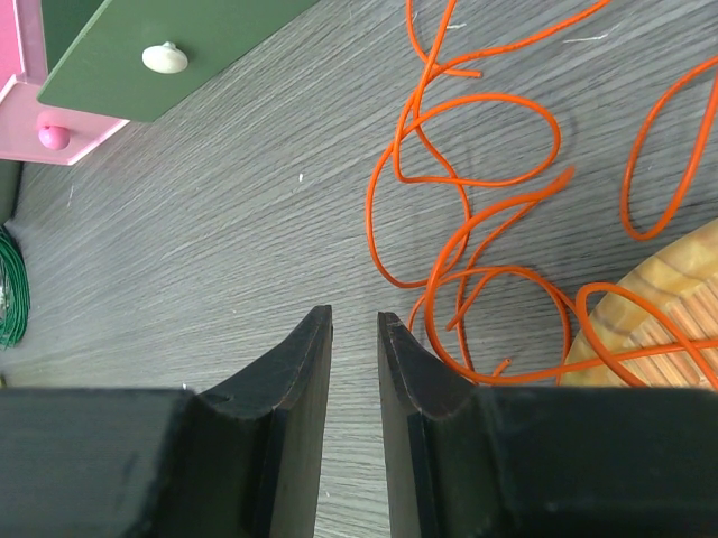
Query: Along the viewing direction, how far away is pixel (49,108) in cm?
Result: Roughly 28.9 cm
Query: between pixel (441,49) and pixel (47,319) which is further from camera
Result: Pixel (47,319)
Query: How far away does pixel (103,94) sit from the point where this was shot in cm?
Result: Roughly 25.6 cm
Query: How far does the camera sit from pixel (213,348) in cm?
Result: Roughly 27.0 cm
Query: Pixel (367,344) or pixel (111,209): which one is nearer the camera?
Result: Pixel (367,344)
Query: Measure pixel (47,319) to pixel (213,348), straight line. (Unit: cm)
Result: Roughly 31.2 cm
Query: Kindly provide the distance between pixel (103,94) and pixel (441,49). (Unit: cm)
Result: Roughly 20.4 cm
